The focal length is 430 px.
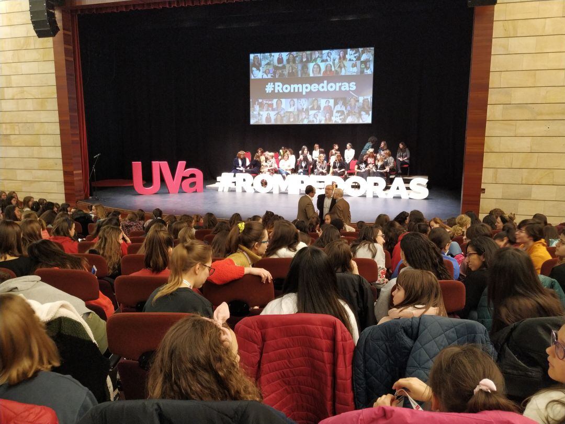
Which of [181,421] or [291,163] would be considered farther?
[291,163]

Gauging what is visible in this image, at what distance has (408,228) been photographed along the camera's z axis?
16.3ft

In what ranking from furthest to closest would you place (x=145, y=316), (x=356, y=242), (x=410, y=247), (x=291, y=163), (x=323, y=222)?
(x=291, y=163) → (x=323, y=222) → (x=356, y=242) → (x=410, y=247) → (x=145, y=316)

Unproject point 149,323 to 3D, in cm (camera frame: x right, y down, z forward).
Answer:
(-63, 52, 200)

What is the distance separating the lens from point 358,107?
44.2ft

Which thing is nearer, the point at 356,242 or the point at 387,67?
the point at 356,242

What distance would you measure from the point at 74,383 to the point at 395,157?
13.6m

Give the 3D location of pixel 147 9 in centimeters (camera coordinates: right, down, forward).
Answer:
(-320, -481, 1012)

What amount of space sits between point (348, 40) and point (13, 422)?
13.9 meters

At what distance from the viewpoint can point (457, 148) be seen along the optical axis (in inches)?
529

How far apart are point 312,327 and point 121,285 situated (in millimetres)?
1592

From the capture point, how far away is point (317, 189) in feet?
38.8

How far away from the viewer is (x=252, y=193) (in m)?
12.2

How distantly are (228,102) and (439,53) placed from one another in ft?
23.6

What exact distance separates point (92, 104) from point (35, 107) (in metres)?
3.59

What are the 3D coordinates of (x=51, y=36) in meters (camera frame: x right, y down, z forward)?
(-5.23, -3.98, 9.65)

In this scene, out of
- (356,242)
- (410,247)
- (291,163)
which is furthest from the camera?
(291,163)

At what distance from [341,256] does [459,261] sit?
192cm

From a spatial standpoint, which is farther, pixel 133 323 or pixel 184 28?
pixel 184 28

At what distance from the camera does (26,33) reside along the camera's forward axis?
10031mm

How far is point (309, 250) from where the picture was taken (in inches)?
83.0

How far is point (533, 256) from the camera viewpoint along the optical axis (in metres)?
3.82

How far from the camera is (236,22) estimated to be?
1295 cm
